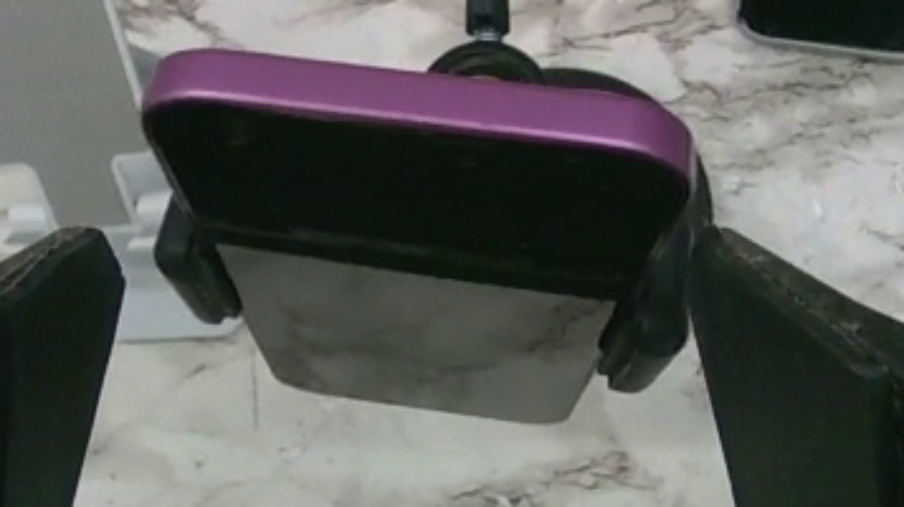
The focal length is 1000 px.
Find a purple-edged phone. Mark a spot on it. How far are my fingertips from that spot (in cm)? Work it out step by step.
Where the fingertips would meet: pixel (396, 259), depth ≈ 14.9 cm
Purple-edged phone: pixel (424, 242), depth ≈ 14.6 cm
Ahead = object depth − fingertip depth = 14.6 − 14.9 = -0.3 cm
Right of the fingertips ≈ 0.4 cm
Down from the fingertips ≈ -0.3 cm
Straight-line distance = √(ahead² + right² + down²) = √((-0.3)² + 0.4² + (-0.3)²) = 0.6 cm
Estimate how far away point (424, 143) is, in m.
0.121
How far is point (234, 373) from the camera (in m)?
0.389
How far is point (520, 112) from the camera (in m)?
0.118
